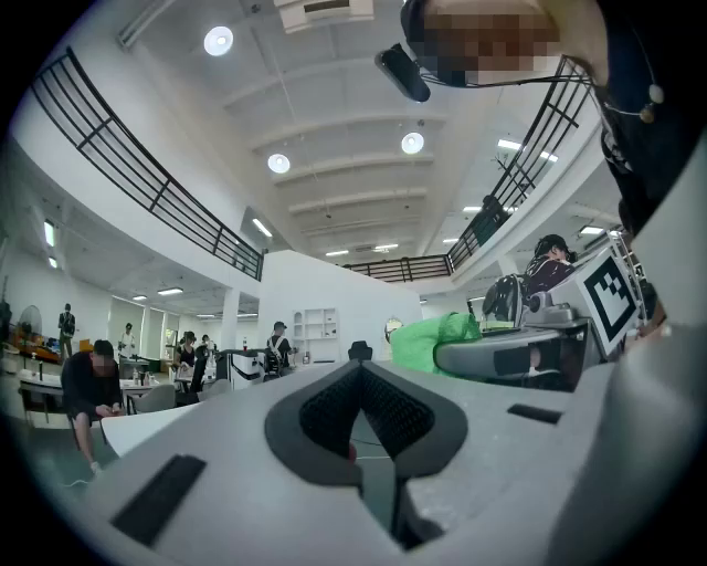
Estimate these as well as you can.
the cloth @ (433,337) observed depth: 0.13 m
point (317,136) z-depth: 2.51 m
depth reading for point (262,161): 2.79 m
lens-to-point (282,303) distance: 2.89 m
